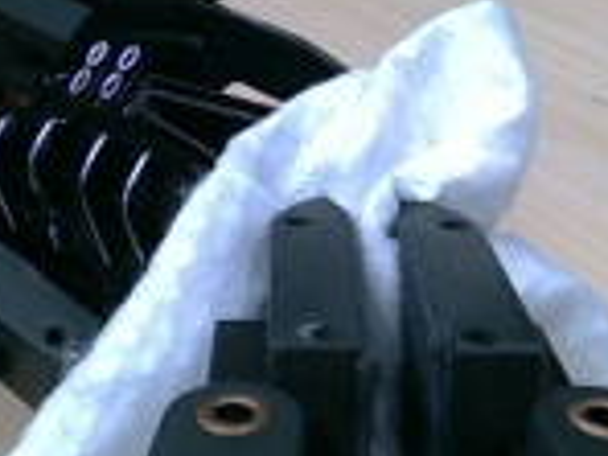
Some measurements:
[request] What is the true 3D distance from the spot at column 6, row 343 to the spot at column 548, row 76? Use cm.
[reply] around 28.9cm
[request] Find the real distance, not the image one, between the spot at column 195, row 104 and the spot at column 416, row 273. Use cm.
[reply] around 7.4cm
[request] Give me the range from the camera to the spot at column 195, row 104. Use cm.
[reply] around 14.7cm
